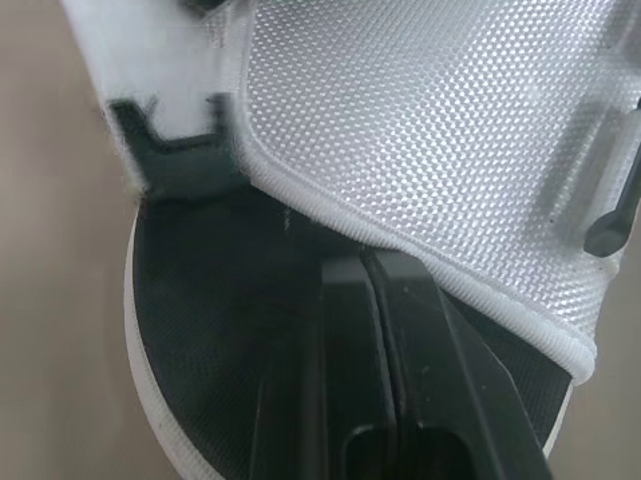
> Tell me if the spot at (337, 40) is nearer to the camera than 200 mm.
Yes.
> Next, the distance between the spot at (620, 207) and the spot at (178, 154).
83 mm.
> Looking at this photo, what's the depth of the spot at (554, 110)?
113 mm.
